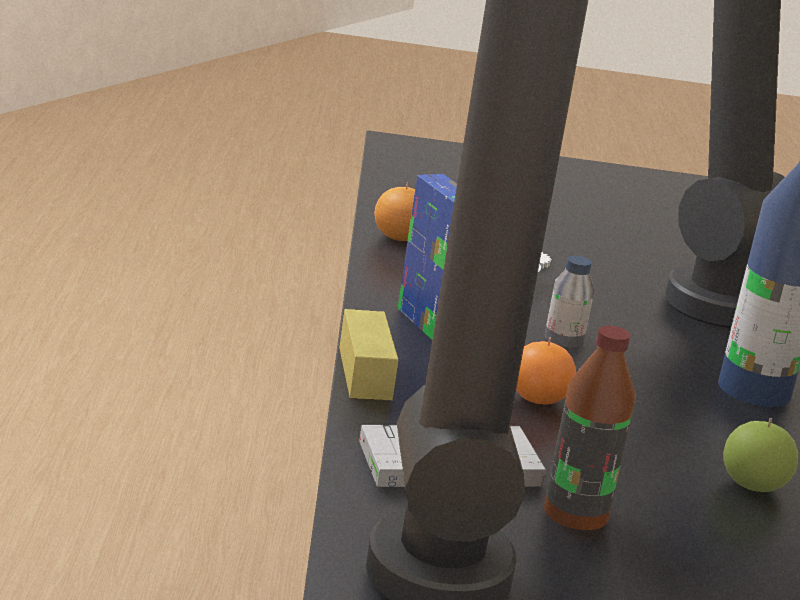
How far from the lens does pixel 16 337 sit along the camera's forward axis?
3.117m

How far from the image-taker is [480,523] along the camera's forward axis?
3.930 feet

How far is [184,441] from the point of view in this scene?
2806 millimetres

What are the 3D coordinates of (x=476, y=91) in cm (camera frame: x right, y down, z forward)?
(5.8, -15.9, 109.2)

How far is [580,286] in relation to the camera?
5.728 feet

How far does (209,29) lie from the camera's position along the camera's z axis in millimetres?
5370

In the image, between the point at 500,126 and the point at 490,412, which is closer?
the point at 500,126

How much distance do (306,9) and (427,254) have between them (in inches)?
172.33

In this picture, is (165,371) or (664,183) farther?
(165,371)

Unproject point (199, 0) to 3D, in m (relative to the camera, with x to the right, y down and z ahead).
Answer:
(-0.734, -1.096, 5.258)

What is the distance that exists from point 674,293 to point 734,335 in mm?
240

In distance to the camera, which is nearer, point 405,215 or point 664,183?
point 405,215

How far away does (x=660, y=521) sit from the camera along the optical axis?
1.420 meters

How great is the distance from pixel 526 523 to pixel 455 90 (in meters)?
4.255

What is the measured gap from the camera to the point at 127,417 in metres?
2.862

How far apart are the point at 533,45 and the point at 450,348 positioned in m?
0.257

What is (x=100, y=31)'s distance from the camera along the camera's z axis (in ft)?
15.802
